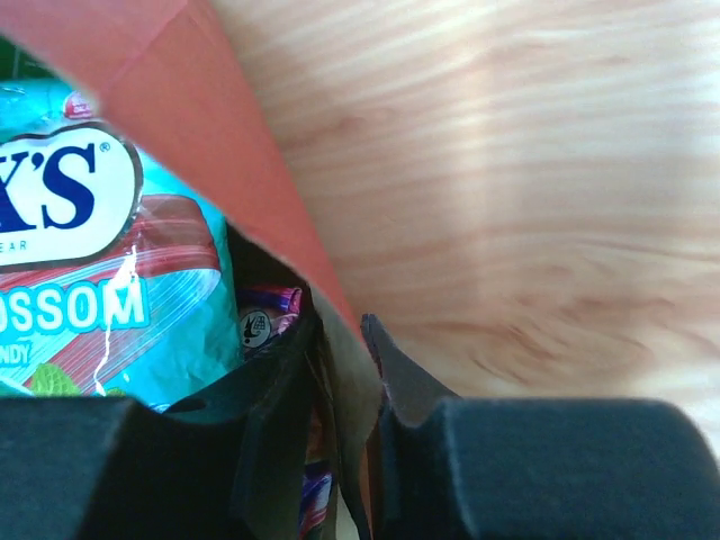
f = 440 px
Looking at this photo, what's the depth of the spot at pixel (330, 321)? approx. 5.1 inches
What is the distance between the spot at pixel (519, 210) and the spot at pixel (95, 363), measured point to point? approx. 4.8 inches
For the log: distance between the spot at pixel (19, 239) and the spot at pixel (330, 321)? approx. 3.3 inches
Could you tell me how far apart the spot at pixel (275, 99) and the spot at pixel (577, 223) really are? approx. 5.6 inches
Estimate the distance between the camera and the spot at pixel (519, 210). approx. 5.1 inches
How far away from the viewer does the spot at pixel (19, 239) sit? approx. 4.3 inches
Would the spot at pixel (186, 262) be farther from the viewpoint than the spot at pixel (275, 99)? no
